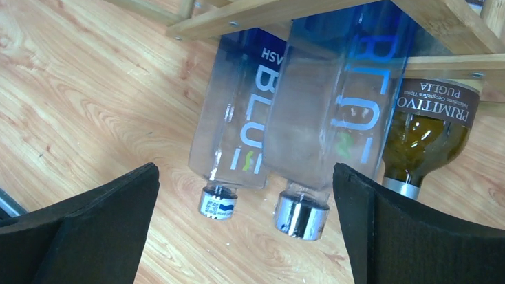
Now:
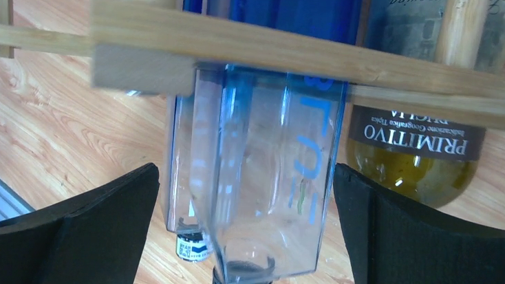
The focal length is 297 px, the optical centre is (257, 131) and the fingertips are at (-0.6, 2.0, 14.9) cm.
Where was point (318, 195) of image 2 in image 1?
[373, 141]
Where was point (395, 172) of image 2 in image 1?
[414, 136]
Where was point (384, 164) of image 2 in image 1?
[407, 128]
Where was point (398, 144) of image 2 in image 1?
[424, 109]
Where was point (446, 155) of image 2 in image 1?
[456, 120]
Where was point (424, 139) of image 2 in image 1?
[444, 107]
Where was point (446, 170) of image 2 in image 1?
[449, 137]
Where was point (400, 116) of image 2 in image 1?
[427, 89]
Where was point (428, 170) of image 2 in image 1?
[438, 135]
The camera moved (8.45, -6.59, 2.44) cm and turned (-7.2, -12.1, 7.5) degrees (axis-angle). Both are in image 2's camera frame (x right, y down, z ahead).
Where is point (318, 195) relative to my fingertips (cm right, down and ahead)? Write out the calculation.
Match in image 1: (373, 141)
Lens distortion: small
Without the rotation = (373, 141) rotated by (7.2, 12.1, -7.5) degrees = (452, 81)
Disparity in x = 452 - 318 = 134 px
Pixels from centre = 452 - 257 = 195 px
Depth = (focal length * move right - pixels from centre * move ahead) / disparity = (297 * 8.45 - 195 * 2.44) / 134 = (2509.65 - 475.8) / 134 = 2033.85 / 134 = 15.2 cm
Right of the camera = (x - centre x) * depth / focal length = (318 - 257) * 15.2 / 297 = 3.1 cm
Down from the camera = (y - centre y) * depth / focal length = (195 - 131) * 15.2 / 297 = 3.3 cm
Offset = (right, down, depth) - fingertips = (3.1, 3.3, 15.2) - (-0.6, 2.0, 14.9) = (3.7, 1.3, 0.3) cm
If I closed now, would that point be between the fingertips? maybe
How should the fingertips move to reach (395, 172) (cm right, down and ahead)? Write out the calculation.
Match in image 1: (414, 136)
Lens distortion: small
Without the rotation = (414, 136) rotated by (7.2, 12.1, -7.5) degrees = (505, 68)
Disparity in x = 505 - 395 = 110 px
Pixels from centre = 505 - 257 = 248 px
Depth = (focal length * move right - pixels from centre * move ahead) / disparity = (297 * 8.45 - 248 * 2.44) / 110 = (2509.65 - 605.12) / 110 = 1904.53 / 110 = 17.3 cm
Right of the camera = (x - centre x) * depth / focal length = (395 - 257) * 17.3 / 297 = 8.0 cm
Down from the camera = (y - centre y) * depth / focal length = (172 - 131) * 17.3 / 297 = 2.4 cm
Offset = (right, down, depth) - fingertips = (8.0, 2.4, 17.3) - (-0.6, 2.0, 14.9) = (8.6, 0.4, 2.4) cm
If I closed now, would that point be between the fingertips? no
